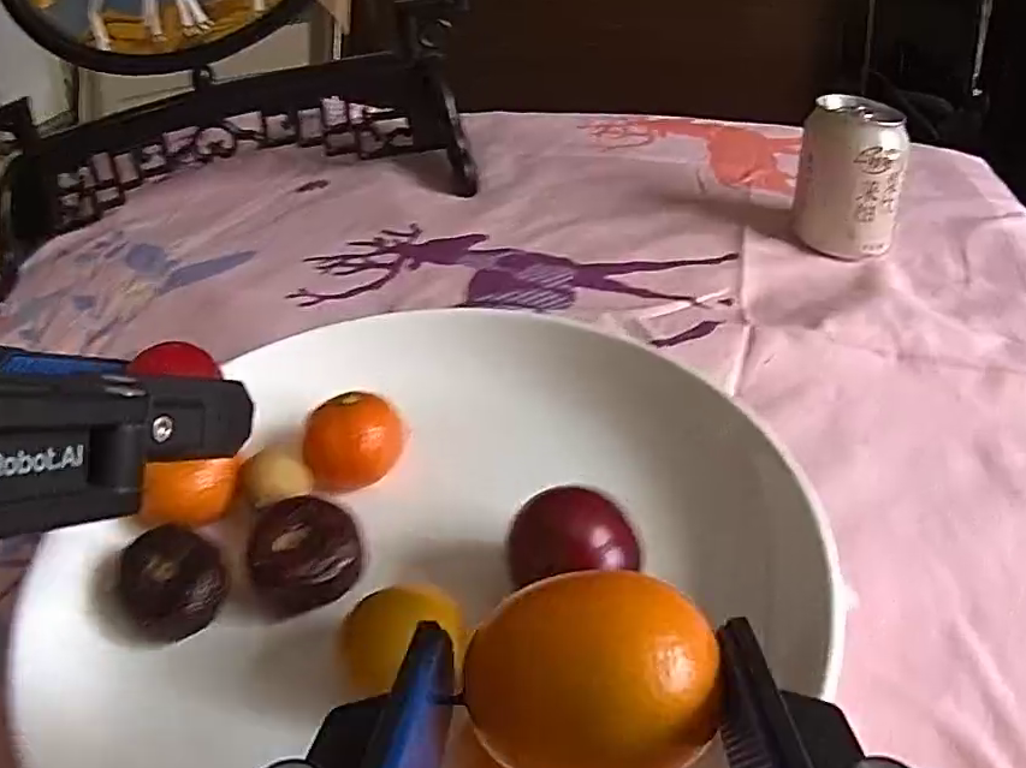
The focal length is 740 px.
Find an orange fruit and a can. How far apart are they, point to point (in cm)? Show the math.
Orange fruit: pixel (588, 674), depth ≈ 10.2 cm
Can: pixel (855, 148), depth ≈ 37.0 cm
Difference across the image ≈ 25.1 cm
Depth difference = 37.0 − 10.2 = 26.8 cm
Straight-line distance = √(difference across the image² + depth difference²) = √(25.1² + 26.8²) = 36.7 cm
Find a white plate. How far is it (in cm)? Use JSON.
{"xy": [509, 403], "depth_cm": 28.7}
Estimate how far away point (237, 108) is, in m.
0.462
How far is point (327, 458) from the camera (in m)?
0.246
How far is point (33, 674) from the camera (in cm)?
16.7
